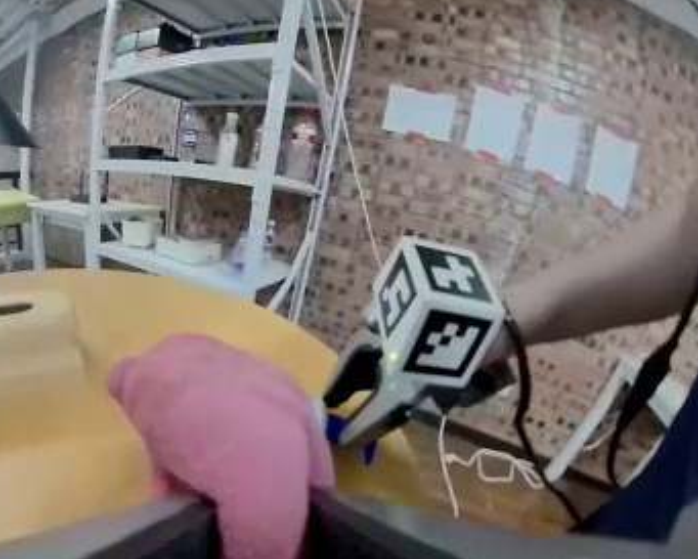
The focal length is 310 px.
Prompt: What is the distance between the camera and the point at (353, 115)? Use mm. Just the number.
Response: 1439

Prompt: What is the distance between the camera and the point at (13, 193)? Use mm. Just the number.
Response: 1425

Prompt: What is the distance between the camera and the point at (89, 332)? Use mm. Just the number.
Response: 352

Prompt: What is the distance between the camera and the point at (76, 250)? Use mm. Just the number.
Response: 2007

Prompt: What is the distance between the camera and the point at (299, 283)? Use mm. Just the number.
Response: 1589

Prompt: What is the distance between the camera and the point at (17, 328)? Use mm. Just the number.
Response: 197

